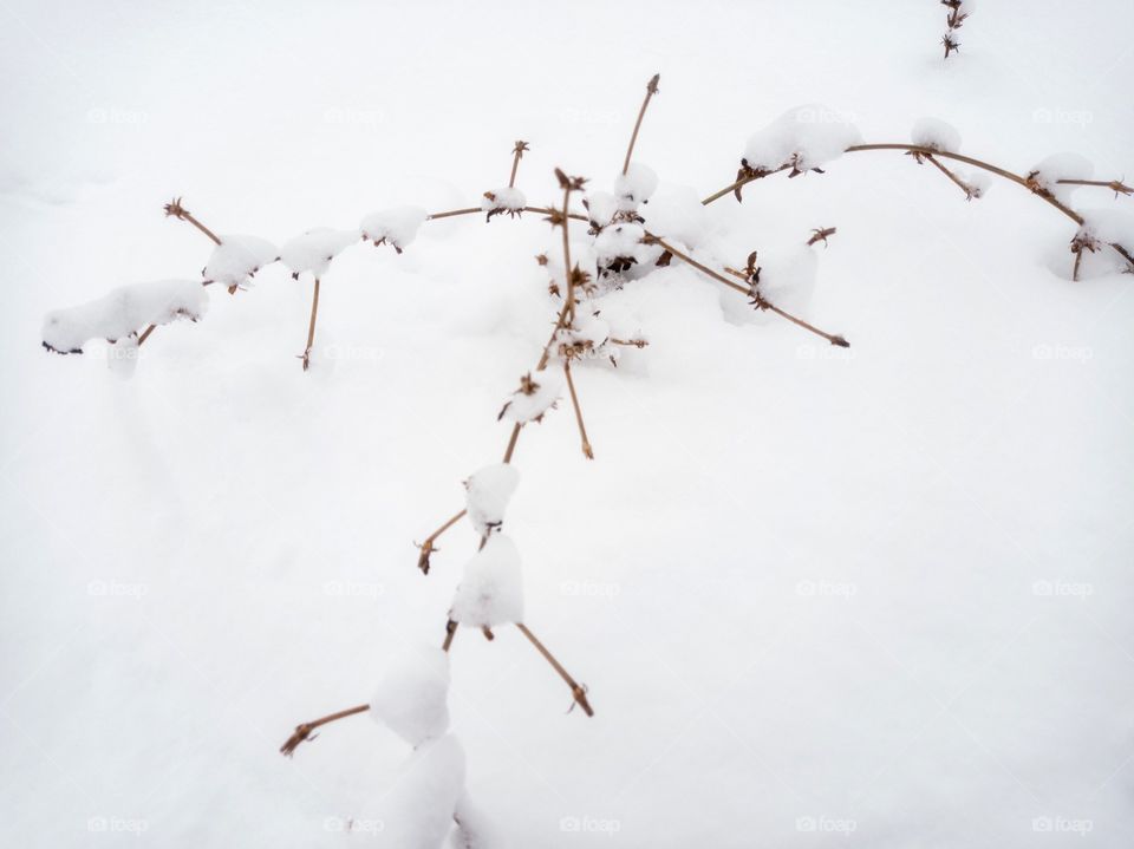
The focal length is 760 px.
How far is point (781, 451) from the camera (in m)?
0.42
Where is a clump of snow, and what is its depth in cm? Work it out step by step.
Location: (124, 313)
Opposite edges: (43, 335), (206, 292)
Apparent size = √((206 - 43)² + (335 - 292)²) = 169 px
Real size ≈ 8.7 cm
Depth = focal length · real size / apparent size = 760 · 8.7 / 169 = 39.1 cm
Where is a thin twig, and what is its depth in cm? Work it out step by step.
Location: (640, 116)
Opposite edges: (623, 175), (656, 73)
Apparent size = √((656 - 623)² + (175 - 73)²) = 107 px
Real size ≈ 5.8 cm
Depth = focal length · real size / apparent size = 760 · 5.8 / 107 = 41.2 cm
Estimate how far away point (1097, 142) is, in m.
0.55
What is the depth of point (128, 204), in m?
0.58
